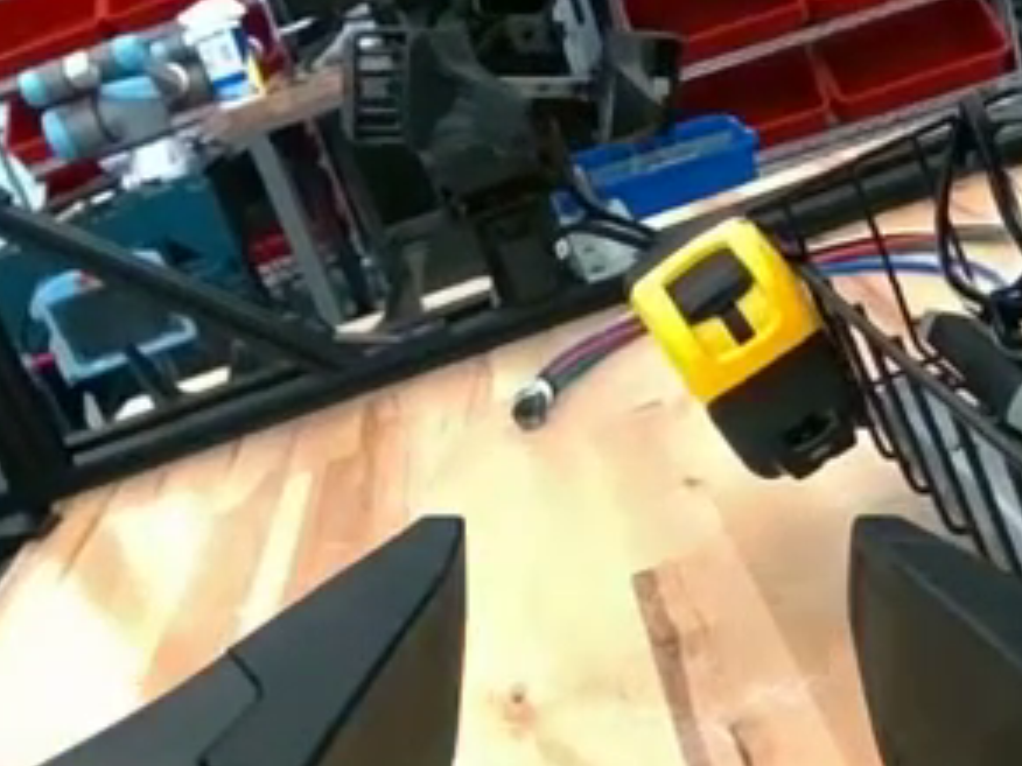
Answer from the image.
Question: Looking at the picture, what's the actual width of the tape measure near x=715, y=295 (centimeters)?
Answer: Best guess: 4.8 cm.

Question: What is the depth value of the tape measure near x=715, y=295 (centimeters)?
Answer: It's roughly 36.1 cm from the lens.

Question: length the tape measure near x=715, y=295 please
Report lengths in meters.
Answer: About 0.085 m, I think.

